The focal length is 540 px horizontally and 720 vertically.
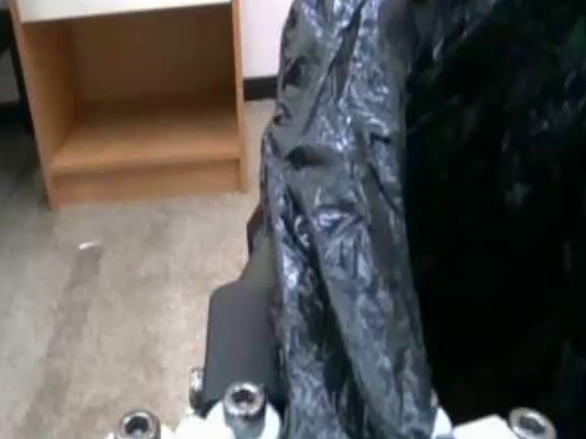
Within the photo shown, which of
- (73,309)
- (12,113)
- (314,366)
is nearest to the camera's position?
(314,366)

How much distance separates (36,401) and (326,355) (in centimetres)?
73.0

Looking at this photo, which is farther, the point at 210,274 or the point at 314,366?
the point at 210,274

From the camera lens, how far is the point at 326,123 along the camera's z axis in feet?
0.368

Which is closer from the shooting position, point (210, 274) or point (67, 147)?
point (210, 274)

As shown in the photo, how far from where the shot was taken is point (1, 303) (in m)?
0.852

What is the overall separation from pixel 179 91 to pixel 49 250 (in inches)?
18.55

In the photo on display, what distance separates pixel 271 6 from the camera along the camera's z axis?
1379 mm

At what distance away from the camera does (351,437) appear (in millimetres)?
89

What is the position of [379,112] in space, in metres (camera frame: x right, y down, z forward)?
(0.017, -0.016, 0.113)

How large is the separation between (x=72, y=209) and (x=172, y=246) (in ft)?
0.843

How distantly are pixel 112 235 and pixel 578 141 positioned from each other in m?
0.924

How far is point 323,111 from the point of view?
11.4cm

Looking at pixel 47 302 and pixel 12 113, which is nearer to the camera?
pixel 47 302

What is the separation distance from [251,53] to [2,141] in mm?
657

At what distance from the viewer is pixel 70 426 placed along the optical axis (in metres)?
0.675

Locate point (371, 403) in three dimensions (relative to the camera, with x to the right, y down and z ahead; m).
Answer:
(0.013, 0.023, 0.088)

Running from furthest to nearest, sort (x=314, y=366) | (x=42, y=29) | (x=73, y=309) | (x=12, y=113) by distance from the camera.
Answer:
(x=12, y=113), (x=42, y=29), (x=73, y=309), (x=314, y=366)

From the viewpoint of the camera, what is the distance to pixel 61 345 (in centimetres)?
78.6

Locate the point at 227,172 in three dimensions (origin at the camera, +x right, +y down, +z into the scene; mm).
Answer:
(-138, -72, 1112)

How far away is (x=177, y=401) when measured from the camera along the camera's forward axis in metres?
0.711

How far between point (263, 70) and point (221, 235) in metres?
0.530

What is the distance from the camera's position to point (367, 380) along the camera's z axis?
89 millimetres
